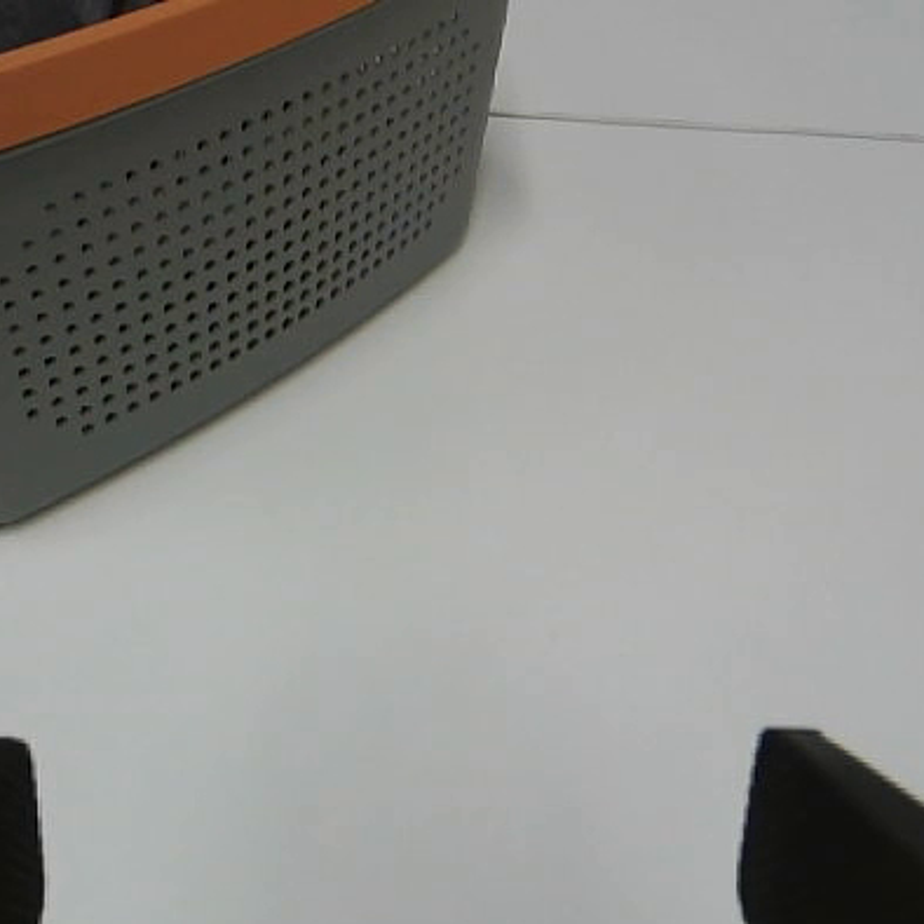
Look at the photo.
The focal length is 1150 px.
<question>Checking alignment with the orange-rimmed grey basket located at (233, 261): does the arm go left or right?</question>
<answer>left</answer>
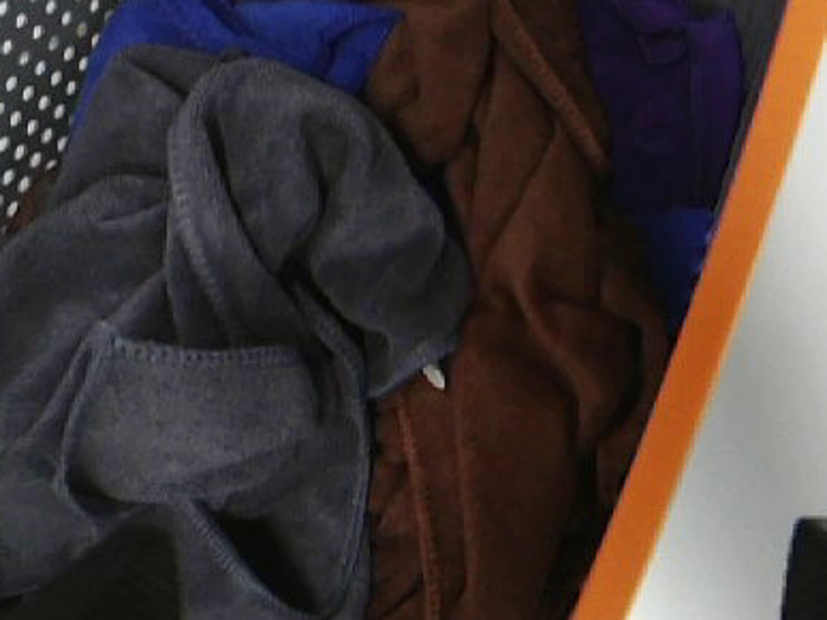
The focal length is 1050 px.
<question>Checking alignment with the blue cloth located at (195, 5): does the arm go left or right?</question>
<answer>left</answer>
